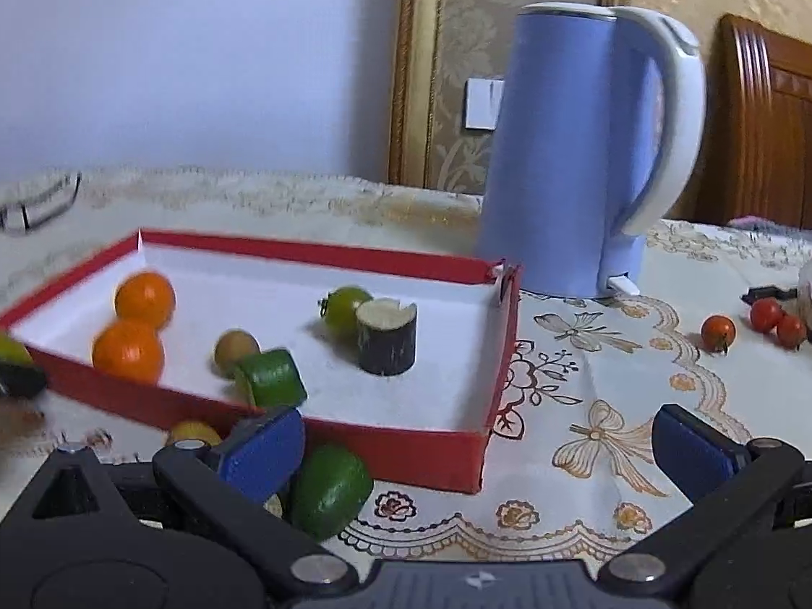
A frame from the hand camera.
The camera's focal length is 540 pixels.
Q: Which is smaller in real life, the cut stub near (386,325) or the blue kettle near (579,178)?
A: the cut stub
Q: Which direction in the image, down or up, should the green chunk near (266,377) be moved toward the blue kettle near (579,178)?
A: up
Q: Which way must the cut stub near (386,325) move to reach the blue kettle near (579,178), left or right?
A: right
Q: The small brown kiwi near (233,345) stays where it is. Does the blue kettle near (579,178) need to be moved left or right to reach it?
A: left
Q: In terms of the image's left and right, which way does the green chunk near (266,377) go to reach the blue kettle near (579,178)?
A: right
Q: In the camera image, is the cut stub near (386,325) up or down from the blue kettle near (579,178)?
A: down
